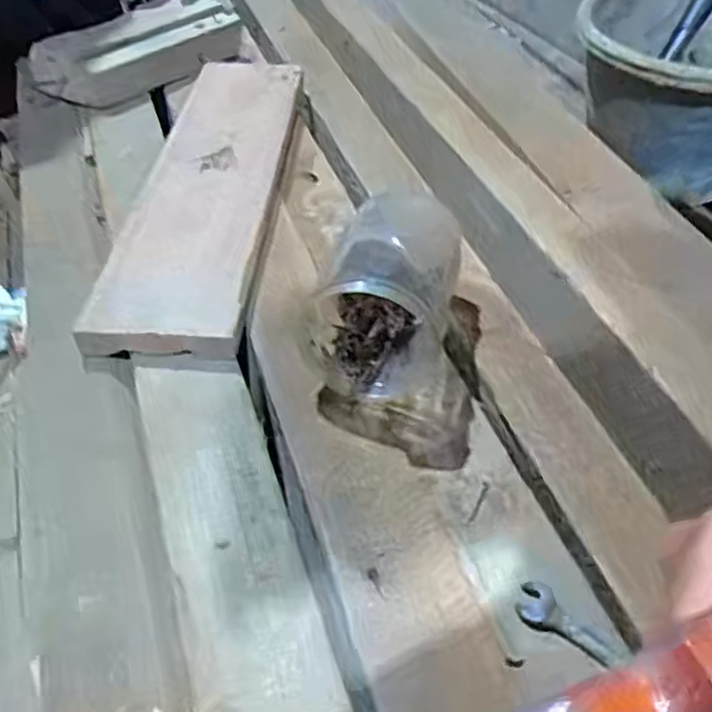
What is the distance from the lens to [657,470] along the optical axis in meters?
0.526

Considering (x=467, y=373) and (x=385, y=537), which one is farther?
(x=467, y=373)

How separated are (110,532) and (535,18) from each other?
3.875 feet

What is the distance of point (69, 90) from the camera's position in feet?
2.610

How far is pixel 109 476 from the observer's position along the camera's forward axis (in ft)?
1.460

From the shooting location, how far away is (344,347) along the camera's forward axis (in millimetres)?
513

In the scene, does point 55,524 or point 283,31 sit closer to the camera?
point 55,524

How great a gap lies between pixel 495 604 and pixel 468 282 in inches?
11.05

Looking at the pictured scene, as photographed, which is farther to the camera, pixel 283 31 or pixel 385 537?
pixel 283 31

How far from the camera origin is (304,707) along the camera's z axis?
345 mm

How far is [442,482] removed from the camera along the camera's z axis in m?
0.455

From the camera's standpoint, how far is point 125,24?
2.739 feet

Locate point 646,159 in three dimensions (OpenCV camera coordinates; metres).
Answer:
(0.350, -0.238, 0.830)

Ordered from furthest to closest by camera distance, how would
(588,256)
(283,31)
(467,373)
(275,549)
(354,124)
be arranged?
(283,31)
(354,124)
(588,256)
(467,373)
(275,549)

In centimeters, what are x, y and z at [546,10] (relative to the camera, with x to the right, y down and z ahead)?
(34.0, -61.6, 122.2)

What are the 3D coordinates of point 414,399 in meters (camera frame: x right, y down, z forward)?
(0.042, 0.032, 0.499)

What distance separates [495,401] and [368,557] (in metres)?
0.162

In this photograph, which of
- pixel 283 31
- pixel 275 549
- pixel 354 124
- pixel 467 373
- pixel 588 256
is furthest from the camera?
pixel 283 31

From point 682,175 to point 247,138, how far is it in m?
0.538

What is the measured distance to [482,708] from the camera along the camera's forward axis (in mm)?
355

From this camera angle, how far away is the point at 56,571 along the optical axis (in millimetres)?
400

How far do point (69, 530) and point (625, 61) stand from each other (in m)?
0.731

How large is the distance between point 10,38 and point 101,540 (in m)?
0.750
